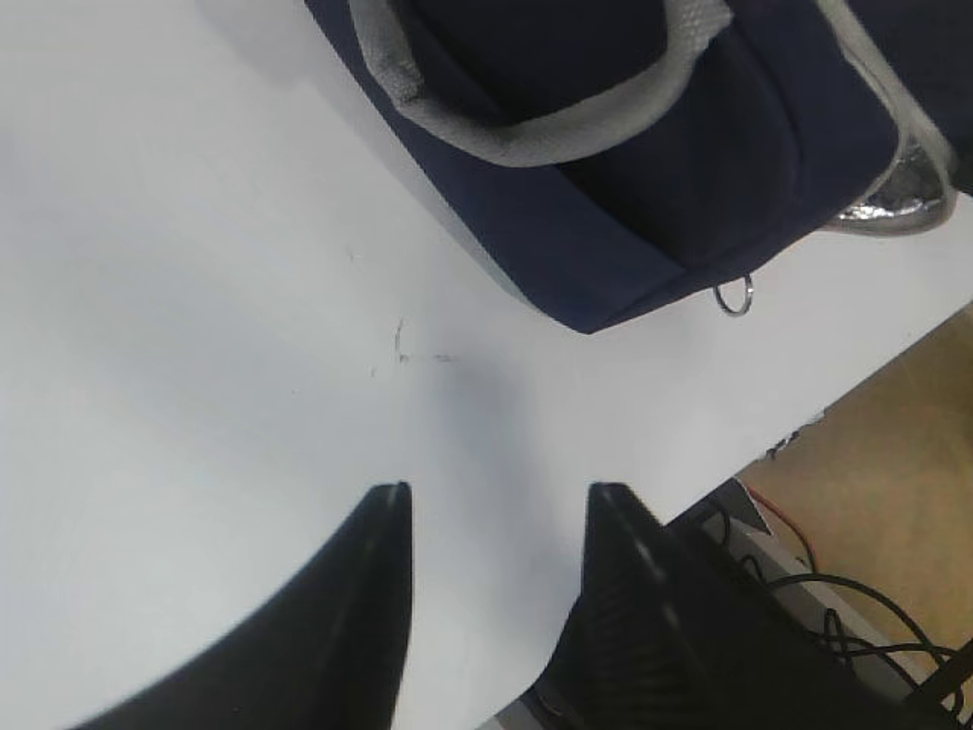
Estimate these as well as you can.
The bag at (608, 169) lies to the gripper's right.
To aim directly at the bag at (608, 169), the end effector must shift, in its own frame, up.
